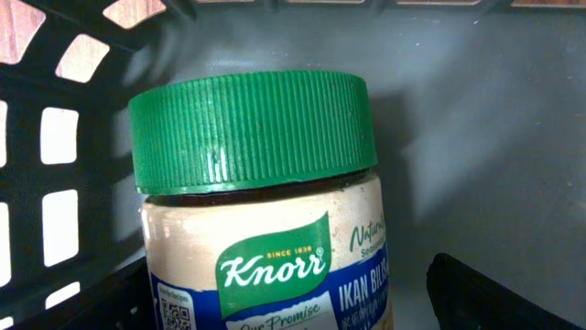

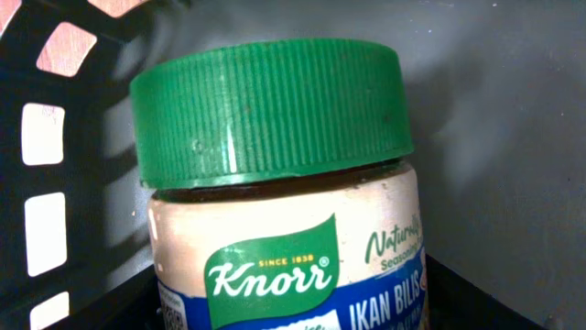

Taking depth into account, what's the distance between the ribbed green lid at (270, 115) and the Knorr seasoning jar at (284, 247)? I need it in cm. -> 2.5 cm
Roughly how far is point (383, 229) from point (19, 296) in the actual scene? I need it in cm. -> 10.9 cm
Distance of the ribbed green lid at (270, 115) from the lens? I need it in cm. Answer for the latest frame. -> 5.6 cm
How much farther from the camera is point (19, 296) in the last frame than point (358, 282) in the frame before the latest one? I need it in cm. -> 2.2 cm
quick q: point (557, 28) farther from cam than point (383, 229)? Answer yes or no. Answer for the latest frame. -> yes
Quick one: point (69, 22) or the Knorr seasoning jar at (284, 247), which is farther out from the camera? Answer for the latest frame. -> point (69, 22)
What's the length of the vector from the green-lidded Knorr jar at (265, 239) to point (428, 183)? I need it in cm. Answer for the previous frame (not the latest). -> 8.1 cm
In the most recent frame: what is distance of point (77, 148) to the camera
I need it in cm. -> 10.5 cm
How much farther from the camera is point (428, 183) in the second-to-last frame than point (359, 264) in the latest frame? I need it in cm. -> 5.8 cm
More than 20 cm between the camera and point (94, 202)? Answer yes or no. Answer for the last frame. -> no
